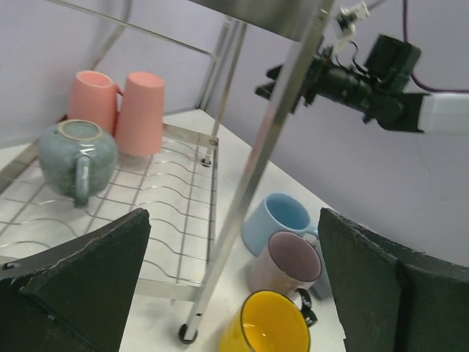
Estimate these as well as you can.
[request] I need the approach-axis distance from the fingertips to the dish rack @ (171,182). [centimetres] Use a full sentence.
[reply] To be level with the dish rack @ (171,182), the gripper must still advance 27.4 cm.
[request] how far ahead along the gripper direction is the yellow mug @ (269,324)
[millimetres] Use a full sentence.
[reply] The along-axis distance from the fingertips to the yellow mug @ (269,324) works out to 12 mm.
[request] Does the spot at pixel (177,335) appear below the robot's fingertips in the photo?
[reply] Yep.
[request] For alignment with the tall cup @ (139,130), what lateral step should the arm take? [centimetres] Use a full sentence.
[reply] Taken left-right from the claw, the tall cup @ (139,130) is located 16.8 cm left.
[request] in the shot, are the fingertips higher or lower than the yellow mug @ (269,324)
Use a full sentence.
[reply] In the shot, the fingertips appear higher than the yellow mug @ (269,324).
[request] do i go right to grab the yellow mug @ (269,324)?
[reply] yep
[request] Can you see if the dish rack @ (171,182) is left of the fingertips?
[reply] yep
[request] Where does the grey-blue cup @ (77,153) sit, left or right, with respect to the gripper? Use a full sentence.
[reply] In the photo, the grey-blue cup @ (77,153) is found to the left of the gripper.
